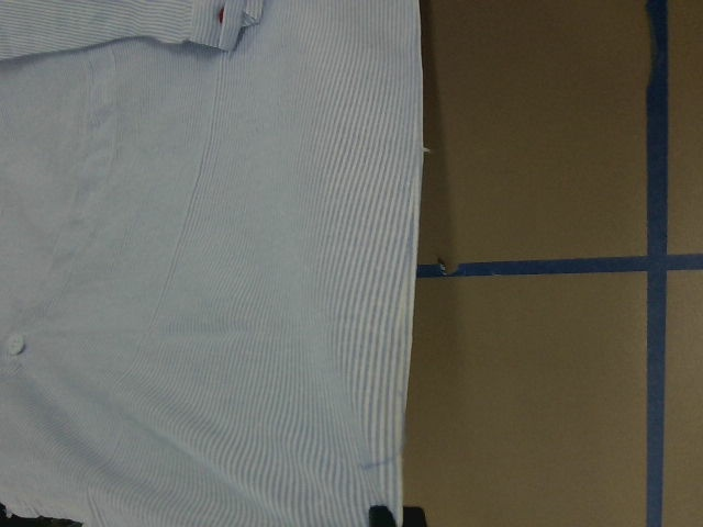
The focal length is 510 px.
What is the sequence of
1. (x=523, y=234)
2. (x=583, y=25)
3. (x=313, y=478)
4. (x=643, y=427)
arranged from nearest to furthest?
(x=313, y=478)
(x=583, y=25)
(x=523, y=234)
(x=643, y=427)

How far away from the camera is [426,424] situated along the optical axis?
416 mm

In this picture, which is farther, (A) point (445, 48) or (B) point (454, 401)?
(B) point (454, 401)

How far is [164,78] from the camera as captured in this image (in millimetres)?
347

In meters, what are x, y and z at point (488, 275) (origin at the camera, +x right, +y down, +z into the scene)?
(0.091, 0.009, 0.343)

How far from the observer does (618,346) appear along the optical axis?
1.078ft

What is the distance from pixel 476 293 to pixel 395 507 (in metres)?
0.206

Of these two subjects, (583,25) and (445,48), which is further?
(445,48)

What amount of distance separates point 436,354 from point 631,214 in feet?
0.542

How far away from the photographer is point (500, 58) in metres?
0.287

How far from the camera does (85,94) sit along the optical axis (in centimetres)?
36.7

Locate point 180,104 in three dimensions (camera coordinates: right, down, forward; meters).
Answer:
(-0.117, -0.107, 0.344)

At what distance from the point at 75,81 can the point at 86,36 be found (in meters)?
0.034

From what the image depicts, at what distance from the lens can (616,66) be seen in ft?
0.875

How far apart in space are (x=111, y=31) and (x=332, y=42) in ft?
0.534

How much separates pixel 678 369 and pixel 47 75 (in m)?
0.481

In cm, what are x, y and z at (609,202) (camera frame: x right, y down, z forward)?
(14.9, -3.5, 29.6)

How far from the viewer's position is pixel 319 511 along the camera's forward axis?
212 mm

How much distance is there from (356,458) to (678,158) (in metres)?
0.231

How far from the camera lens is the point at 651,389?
33.2 cm

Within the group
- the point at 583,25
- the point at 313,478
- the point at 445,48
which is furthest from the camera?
the point at 445,48

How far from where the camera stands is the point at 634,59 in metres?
0.263

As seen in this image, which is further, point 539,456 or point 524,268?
point 539,456
